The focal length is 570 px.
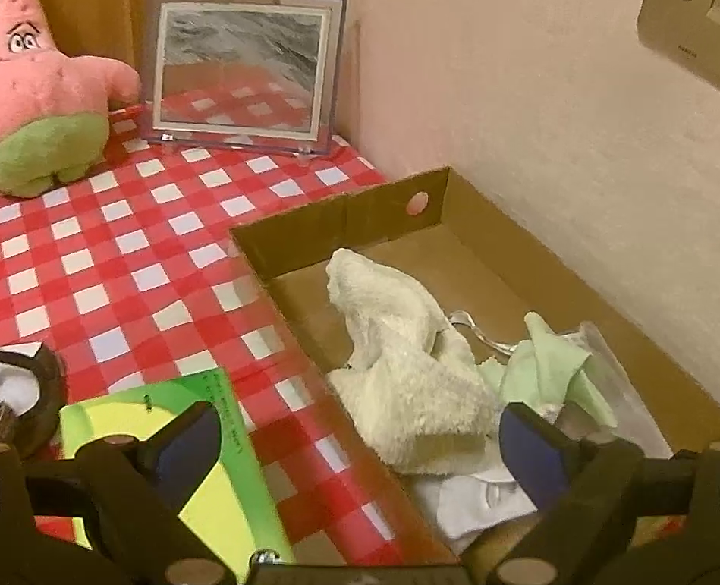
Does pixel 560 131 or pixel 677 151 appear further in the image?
pixel 560 131

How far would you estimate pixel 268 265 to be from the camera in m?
0.446

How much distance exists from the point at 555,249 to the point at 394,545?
26.0 cm

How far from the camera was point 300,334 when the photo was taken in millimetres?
419

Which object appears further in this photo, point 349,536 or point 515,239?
point 515,239

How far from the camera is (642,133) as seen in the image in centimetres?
32.9

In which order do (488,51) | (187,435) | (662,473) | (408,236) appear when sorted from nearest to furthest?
(662,473) → (187,435) → (488,51) → (408,236)

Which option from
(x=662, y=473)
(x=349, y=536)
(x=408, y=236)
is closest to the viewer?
(x=662, y=473)

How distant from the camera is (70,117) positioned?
49.0 centimetres

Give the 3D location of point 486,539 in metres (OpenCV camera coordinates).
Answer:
(0.074, 0.145, 0.305)

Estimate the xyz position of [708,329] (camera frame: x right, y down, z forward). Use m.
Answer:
(0.235, 0.027, 0.329)

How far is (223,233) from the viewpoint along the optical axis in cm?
50.2

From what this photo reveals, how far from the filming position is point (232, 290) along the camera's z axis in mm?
450

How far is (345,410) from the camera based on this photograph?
30.3 cm

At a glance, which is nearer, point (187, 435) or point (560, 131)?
point (187, 435)

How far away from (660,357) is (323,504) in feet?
0.806

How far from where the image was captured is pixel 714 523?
6.1 centimetres

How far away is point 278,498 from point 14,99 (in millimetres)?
436

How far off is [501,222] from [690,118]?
7.54 inches

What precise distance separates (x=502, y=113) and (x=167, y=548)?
0.437m

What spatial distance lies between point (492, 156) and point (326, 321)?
19.7cm

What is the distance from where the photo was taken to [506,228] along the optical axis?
1.496 feet

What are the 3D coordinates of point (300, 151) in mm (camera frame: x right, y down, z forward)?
(-64, -152, 596)
